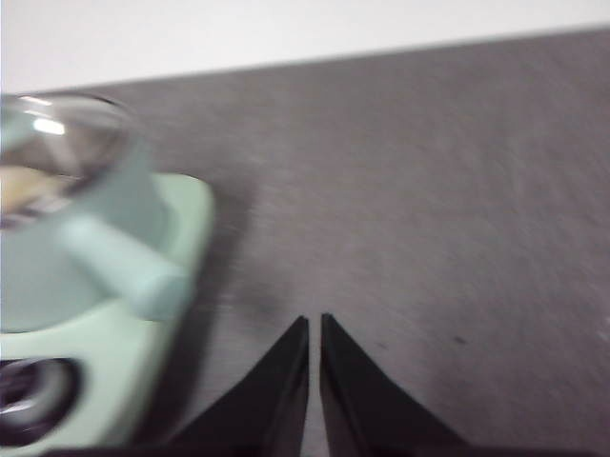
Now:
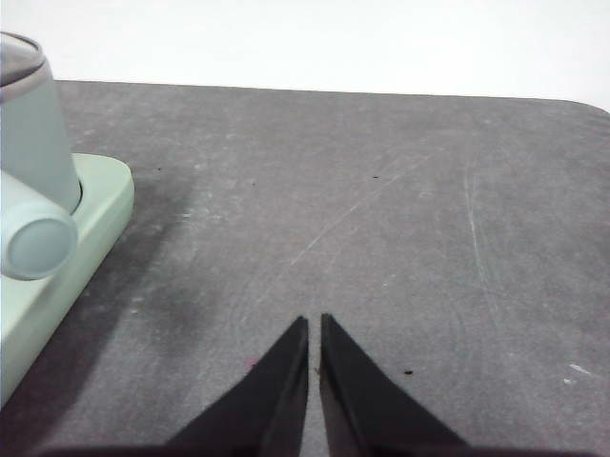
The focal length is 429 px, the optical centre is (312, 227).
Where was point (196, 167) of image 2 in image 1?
[255, 160]
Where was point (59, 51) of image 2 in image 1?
[114, 58]
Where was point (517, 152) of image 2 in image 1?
[566, 97]
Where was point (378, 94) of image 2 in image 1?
[419, 48]
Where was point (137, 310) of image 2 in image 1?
[230, 306]
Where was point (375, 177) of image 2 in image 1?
[421, 148]
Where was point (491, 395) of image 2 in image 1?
[533, 355]
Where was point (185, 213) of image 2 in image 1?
[253, 210]
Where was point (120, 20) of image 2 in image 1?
[163, 19]
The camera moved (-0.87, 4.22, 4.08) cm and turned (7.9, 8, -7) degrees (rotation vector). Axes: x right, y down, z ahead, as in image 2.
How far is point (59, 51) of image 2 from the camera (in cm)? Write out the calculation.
Match in image 1: (114, 58)
Lens distortion: small
Corrected for the turn = (114, 58) rotated by (-7.9, -8, 7) degrees = (68, 87)
Disparity in y = 87 - 51 = 36 px
Pixels from centre = 87 - 227 = -140 px
Depth = (focal length * move down - pixels from centre * move ahead) / disparity = (429 * 4.22 - (-140) * 4.08) / 36 = (1810.38 - (-571.2)) / 36 = 2381.58 / 36 = 66.2 cm
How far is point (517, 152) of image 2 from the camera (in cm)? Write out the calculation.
Match in image 1: (566, 97)
Lens distortion: small
Corrected for the turn = (566, 97) rotated by (-7.9, -8, 7) degrees = (495, 191)
Disparity in y = 191 - 152 = 39 px
Pixels from centre = 191 - 227 = -36 px
Depth = (focal length * move down - pixels from centre * move ahead) / disparity = (429 * 4.22 - (-36) * 4.08) / 39 = (1810.38 - (-146.88)) / 39 = 1957.26 / 39 = 50.2 cm
